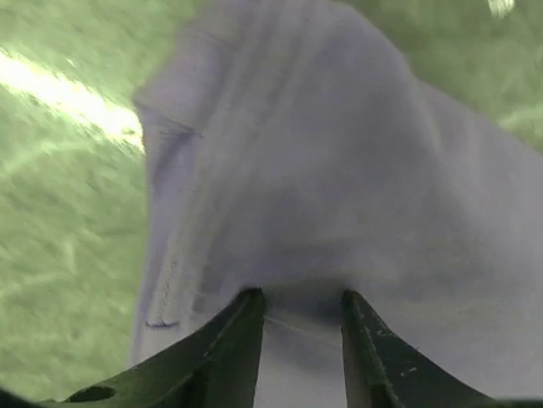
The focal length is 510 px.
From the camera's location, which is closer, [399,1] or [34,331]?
[399,1]

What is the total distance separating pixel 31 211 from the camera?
14.2cm

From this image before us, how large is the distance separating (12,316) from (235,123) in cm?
9.0

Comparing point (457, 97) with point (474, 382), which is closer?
point (457, 97)

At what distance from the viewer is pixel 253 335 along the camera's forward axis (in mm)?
142

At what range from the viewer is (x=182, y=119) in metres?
0.129

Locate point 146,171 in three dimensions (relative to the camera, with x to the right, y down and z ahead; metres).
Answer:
(-0.032, -0.008, 0.137)

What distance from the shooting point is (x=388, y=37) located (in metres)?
0.125

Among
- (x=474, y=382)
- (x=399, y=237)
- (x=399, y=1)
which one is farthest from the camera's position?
(x=474, y=382)

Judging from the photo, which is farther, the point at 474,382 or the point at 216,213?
the point at 474,382

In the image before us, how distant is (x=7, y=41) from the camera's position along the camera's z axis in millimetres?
125

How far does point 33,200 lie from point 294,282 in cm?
7.4

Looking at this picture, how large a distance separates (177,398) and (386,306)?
0.309 feet

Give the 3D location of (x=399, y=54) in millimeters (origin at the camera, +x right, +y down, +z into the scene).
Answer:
(31, -36, 124)

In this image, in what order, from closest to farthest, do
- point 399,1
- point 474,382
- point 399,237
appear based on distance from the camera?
point 399,1 < point 399,237 < point 474,382

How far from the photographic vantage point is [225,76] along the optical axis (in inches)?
4.89

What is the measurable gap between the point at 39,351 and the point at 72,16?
9.9 centimetres

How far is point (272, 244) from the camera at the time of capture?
14.3 cm

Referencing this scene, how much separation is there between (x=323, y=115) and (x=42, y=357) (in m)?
0.114

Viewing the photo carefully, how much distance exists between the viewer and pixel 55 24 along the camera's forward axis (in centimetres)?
12.3

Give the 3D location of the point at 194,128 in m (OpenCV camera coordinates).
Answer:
(-0.019, -0.018, 0.129)

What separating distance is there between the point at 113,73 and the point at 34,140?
2.7 cm

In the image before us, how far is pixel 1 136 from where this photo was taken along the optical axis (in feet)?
0.438
